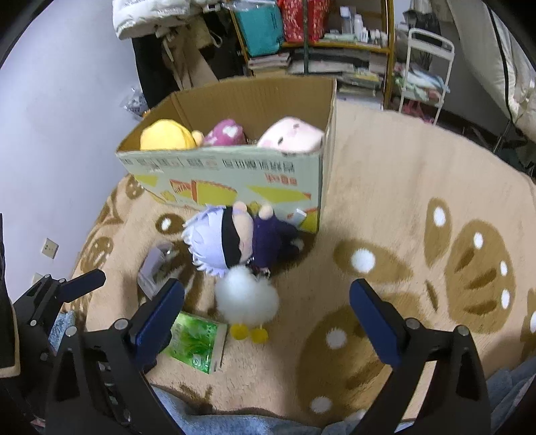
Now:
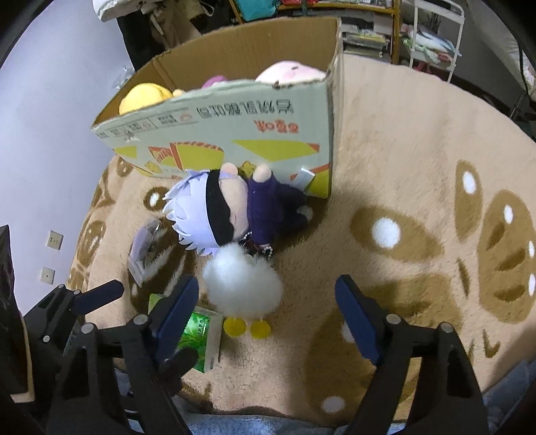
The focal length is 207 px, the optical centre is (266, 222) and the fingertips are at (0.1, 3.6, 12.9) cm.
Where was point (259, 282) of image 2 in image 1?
[262, 296]
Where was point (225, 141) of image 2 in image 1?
[240, 185]
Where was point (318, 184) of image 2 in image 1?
[309, 222]
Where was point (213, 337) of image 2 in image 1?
[218, 342]
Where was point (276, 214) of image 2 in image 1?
[275, 244]
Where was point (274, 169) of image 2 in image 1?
[275, 209]
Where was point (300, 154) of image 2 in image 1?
[296, 199]
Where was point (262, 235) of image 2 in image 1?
[263, 260]
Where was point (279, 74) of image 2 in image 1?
[283, 131]
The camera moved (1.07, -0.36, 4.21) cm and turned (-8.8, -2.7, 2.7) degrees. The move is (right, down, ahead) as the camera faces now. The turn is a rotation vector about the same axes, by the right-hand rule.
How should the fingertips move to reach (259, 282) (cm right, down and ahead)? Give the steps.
Match in image 1: (262, 296)
Lens distortion: too large to triangulate
Depth by eye ≈ 12.6 cm
Right of the camera ≈ -0.5 cm
Down from the camera ≈ 3.8 cm
From the fingertips = (right, down, depth) − fingertips = (-0.5, 3.8, 12.6) − (0.1, 3.6, 12.9) = (-0.6, 0.2, -0.3) cm
Between the fingers? yes
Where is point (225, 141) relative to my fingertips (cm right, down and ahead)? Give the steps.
Match in image 1: (240, 185)
Lens distortion: too large to triangulate
Depth by eye ≈ 12.9 cm
Right of the camera ≈ -2.8 cm
Down from the camera ≈ -5.4 cm
From the fingertips = (right, down, depth) − fingertips = (-2.8, -5.4, 12.9) − (0.1, 3.6, 12.9) = (-2.9, -9.0, 0.0) cm
Between the fingers? no
